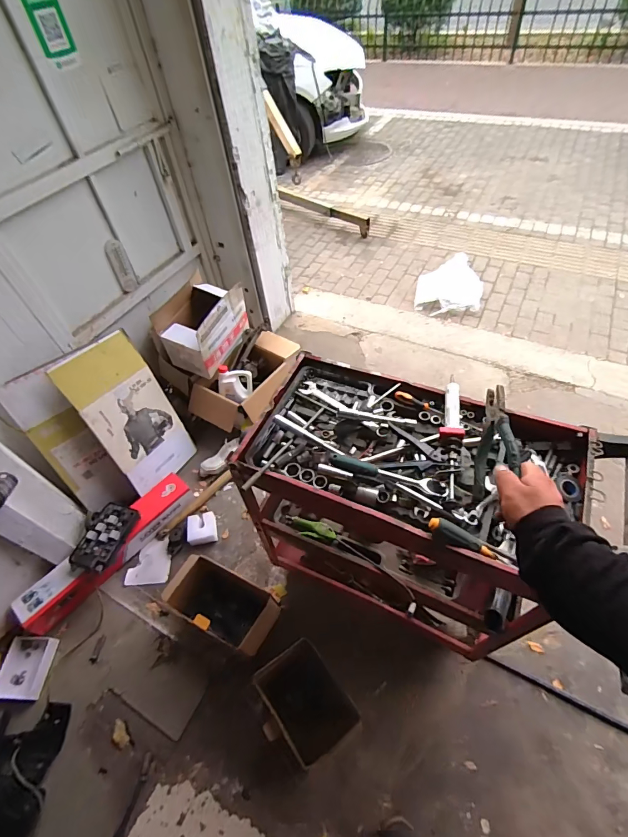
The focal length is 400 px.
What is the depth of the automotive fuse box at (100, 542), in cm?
147.6
